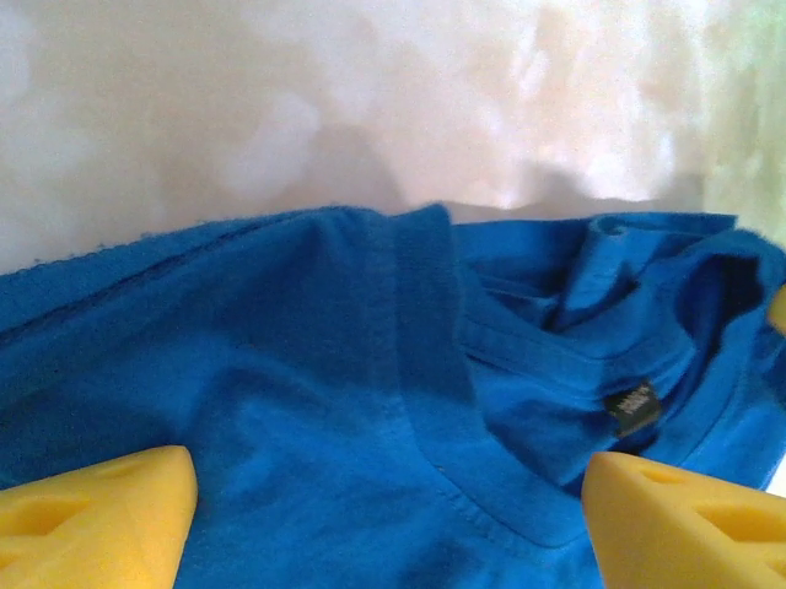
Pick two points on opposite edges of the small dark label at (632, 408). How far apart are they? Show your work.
Physical size ≈ 1.2 cm
Edge pixels: (625, 392), (642, 428)
Apparent size = √((642 − 625)² + (428 − 392)²) = 40 px
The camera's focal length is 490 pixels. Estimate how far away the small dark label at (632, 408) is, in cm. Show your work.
Depth = focal length × physical size ÷ apparent size = 490 × 1.2 ÷ 40 = 14.7 cm
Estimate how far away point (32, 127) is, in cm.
8.0
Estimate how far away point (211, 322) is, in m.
0.094
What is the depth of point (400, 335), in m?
0.106
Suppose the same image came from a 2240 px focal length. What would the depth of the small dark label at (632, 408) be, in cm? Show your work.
Depth = focal length × physical size ÷ apparent size = 2240 × 1.2 ÷ 40 = 67.2 cm
